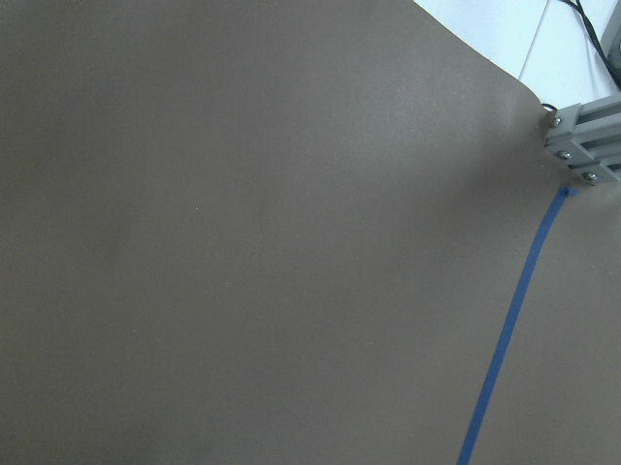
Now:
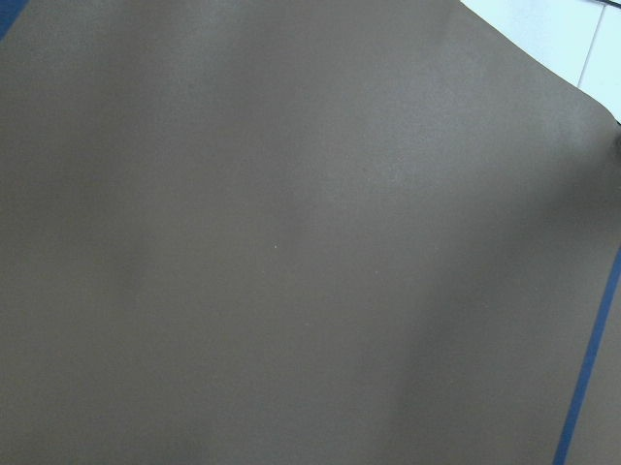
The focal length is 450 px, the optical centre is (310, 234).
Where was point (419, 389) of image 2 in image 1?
[340, 347]
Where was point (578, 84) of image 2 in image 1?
[519, 76]
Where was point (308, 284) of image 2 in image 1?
[230, 242]
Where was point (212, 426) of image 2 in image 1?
[130, 374]
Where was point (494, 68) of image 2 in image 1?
[421, 46]
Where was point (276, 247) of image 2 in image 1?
[199, 205]
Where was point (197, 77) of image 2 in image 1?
[123, 39]
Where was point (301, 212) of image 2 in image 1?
[225, 173]
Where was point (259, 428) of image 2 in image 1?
[178, 378]
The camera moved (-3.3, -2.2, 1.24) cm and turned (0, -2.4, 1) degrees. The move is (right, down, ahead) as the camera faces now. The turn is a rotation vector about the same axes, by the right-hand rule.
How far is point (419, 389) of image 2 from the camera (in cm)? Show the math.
Match in image 1: (340, 347)
Lens distortion: small
Corrected for the turn = (340, 347) rotated by (0, 2.4, -1) degrees = (361, 347)
Shift in x = 361 - 419 = -58 px
Pixels from centre = 361 - 310 = 51 px
Depth = (focal length * move right - pixels from centre * move ahead) / shift = (450 * (-3.3) - 51 * 1.24) / (-58) = (-1485 - 63.24) / (-58) = -1548.24 / (-58) = 26.7 cm
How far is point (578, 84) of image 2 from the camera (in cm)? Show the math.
Match in image 1: (519, 76)
Lens distortion: small
Corrected for the turn = (519, 76) rotated by (0, 2.4, -1) degrees = (540, 69)
Shift in x = 540 - 578 = -38 px
Pixels from centre = 540 - 310 = 230 px
Depth = (focal length * move right - pixels from centre * move ahead) / shift = (450 * (-3.3) - 230 * 1.24) / (-38) = (-1485 - 285.2) / (-38) = -1770.2 / (-38) = 46.6 cm
